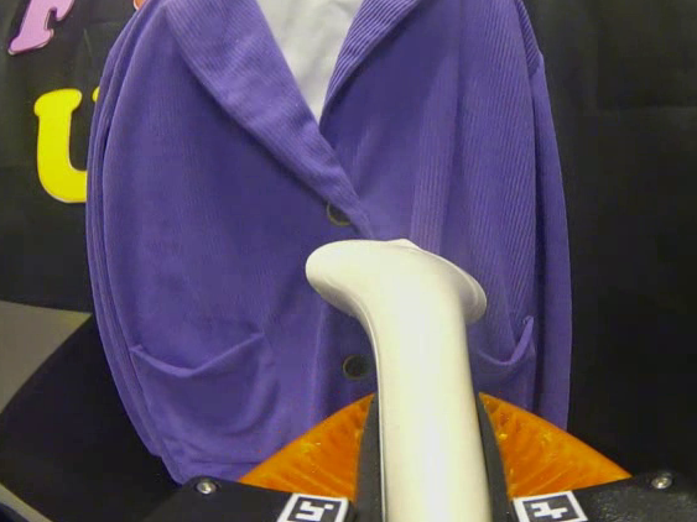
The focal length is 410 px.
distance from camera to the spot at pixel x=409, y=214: 27.2 cm
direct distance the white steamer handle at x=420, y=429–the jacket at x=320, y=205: 19.3 cm
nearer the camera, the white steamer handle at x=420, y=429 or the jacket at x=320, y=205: the white steamer handle
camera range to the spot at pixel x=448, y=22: 23.7 cm
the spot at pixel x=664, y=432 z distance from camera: 52.0 cm
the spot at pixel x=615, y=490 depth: 5.9 cm
